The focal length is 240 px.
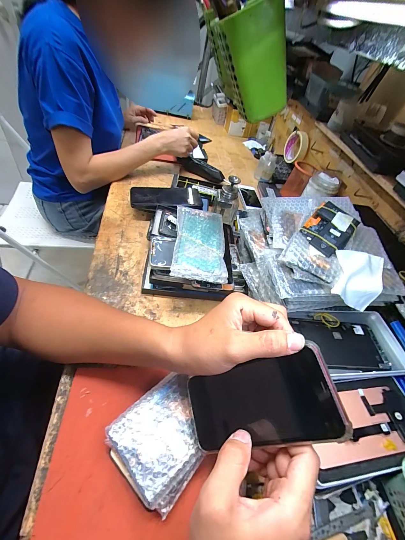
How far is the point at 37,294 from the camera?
304 millimetres

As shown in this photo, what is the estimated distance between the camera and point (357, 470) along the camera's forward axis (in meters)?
0.26

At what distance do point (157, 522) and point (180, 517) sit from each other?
24 mm

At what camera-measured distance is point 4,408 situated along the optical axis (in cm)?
35.6

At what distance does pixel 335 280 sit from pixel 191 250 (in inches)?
8.39

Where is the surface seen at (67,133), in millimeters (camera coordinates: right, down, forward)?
(-282, -286, 497)

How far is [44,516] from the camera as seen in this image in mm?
225

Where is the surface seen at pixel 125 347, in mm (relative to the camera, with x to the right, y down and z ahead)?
(-85, 85, 263)

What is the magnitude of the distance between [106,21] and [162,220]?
0.79m

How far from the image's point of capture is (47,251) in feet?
3.80

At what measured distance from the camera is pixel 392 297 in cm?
34.5

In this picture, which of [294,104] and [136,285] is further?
[294,104]

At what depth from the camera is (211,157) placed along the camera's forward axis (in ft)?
2.66

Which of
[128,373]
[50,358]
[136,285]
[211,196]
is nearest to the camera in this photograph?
[50,358]

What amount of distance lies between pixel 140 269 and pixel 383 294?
15.38 inches

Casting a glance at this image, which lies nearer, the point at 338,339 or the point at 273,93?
the point at 273,93

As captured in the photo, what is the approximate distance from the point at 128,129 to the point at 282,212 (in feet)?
2.24

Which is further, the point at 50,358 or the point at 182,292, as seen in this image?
the point at 182,292

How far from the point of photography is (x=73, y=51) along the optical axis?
1.457 ft

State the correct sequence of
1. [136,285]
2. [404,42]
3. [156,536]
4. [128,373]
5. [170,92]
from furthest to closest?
[170,92]
[136,285]
[128,373]
[156,536]
[404,42]

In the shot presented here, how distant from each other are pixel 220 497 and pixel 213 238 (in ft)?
1.10

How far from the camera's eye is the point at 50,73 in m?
0.44

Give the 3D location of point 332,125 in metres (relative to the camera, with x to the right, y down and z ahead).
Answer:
(0.312, -0.348, 0.571)
